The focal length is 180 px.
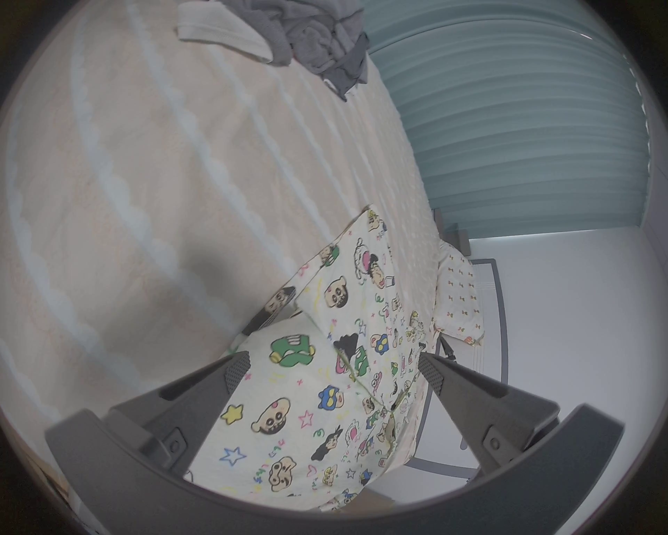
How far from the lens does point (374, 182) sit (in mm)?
370

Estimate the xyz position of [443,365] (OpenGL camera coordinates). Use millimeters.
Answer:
(51, -46, -69)

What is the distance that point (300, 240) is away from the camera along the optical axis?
19.9 centimetres

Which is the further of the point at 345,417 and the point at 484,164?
the point at 484,164

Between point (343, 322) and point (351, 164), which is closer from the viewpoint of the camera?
point (343, 322)

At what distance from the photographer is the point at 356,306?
26.1 centimetres

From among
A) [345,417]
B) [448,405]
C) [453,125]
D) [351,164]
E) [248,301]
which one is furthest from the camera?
[453,125]

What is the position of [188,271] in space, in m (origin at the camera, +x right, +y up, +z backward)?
(-0.105, -0.003, -0.109)

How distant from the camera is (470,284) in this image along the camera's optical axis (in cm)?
105.1

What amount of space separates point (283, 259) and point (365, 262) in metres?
0.148

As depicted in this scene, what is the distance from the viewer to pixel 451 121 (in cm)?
84.1

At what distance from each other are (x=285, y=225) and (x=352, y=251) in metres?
0.113

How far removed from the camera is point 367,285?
29.4 cm

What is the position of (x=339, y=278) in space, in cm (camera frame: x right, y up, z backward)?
(0.9, -1.5, -24.1)

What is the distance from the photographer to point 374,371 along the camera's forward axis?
0.315 metres

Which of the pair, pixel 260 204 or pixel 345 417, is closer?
pixel 260 204

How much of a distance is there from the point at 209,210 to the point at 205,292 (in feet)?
0.211

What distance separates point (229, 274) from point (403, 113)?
1431mm

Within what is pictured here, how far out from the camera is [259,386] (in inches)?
5.56

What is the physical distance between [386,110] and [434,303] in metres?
0.965

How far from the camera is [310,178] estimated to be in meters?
0.217

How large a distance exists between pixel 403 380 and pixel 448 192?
1.424m

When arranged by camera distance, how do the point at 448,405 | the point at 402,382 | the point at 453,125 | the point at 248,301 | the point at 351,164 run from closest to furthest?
the point at 448,405, the point at 248,301, the point at 351,164, the point at 402,382, the point at 453,125
